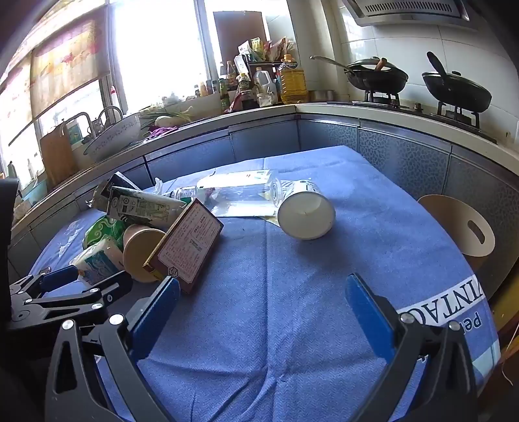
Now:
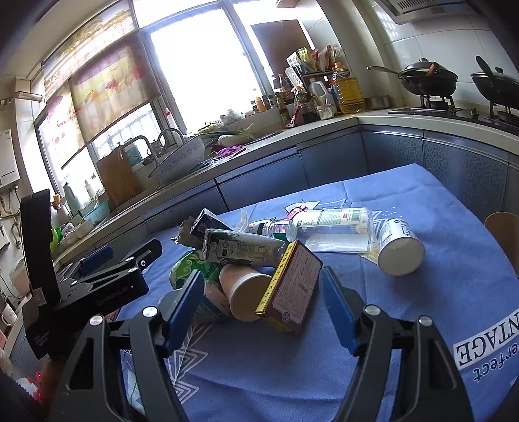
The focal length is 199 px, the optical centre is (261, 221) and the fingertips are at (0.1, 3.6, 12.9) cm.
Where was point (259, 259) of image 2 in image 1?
[158, 219]
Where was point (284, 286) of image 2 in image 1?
[173, 240]
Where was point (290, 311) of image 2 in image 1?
[178, 266]
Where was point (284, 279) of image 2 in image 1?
[174, 233]
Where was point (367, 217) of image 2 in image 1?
[274, 182]
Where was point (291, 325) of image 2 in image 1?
[179, 283]
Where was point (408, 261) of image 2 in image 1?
[315, 223]
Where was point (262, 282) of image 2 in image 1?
[154, 237]
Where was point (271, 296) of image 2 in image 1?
[157, 249]
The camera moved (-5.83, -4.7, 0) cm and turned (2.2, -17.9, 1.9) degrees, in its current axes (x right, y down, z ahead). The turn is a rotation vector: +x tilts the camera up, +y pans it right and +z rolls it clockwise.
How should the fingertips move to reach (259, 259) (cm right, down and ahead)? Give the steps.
Match in image 1: (158, 219)
Lens distortion: too large to triangulate
Estimated depth ≈ 29.6 cm
Right of the camera = (x − centre x) × depth ÷ focal length = (259 − 261) × 29.6 ÷ 199 = -0.3 cm
Down from the camera = (y − centre y) × depth ÷ focal length = (259 − 221) × 29.6 ÷ 199 = 5.7 cm
From the fingertips = (right, down, depth) − fingertips = (-0.3, 5.7, 29.6) − (0.1, 3.6, 12.9) = (-0.4, 2.1, 16.7) cm
Between the fingers? no
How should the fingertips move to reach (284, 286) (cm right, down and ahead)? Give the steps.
Match in image 1: (173, 240)
Lens distortion: too large to triangulate
Estimated depth ≈ 23.4 cm
Right of the camera ≈ 2.9 cm
Down from the camera ≈ 8.0 cm
From the fingertips = (right, down, depth) − fingertips = (2.9, 8.0, 23.4) − (0.1, 3.6, 12.9) = (2.8, 4.4, 10.5) cm
Between the fingers? no
